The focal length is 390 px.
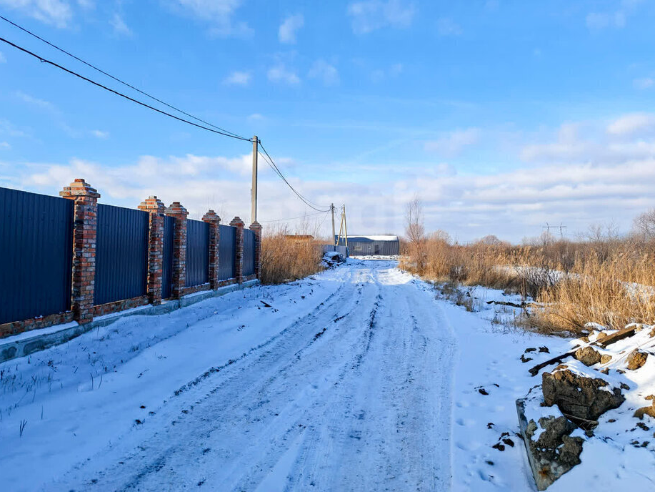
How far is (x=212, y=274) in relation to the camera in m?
12.4

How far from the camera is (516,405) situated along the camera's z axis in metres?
4.41

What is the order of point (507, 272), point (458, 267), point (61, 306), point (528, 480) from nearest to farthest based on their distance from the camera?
point (528, 480) → point (61, 306) → point (507, 272) → point (458, 267)

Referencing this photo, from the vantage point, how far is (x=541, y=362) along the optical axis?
18.6 feet

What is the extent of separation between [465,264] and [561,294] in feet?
41.6

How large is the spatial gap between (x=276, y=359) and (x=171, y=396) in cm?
204

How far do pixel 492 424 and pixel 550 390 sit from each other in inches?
29.1

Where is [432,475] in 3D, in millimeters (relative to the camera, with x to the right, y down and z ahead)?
(899, 1965, 3363)

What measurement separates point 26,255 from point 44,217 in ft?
2.16

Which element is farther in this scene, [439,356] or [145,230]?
[145,230]

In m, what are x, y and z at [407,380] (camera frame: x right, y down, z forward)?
(1.15, 1.94, 5.65)

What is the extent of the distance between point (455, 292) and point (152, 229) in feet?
35.7

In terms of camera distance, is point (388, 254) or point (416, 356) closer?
point (416, 356)

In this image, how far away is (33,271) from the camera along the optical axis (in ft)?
19.7

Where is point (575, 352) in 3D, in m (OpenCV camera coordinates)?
(3.27, 1.40, 5.19)

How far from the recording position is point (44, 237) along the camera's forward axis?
20.3 ft

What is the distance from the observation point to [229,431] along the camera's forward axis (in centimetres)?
405

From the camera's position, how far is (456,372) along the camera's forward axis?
6.01m

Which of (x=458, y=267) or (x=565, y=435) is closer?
(x=565, y=435)

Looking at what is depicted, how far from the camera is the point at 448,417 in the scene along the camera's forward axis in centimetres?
446

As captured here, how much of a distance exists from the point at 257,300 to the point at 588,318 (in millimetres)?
8344

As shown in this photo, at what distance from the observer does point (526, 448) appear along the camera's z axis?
3659mm

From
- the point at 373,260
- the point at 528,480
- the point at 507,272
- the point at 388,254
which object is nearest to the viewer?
the point at 528,480
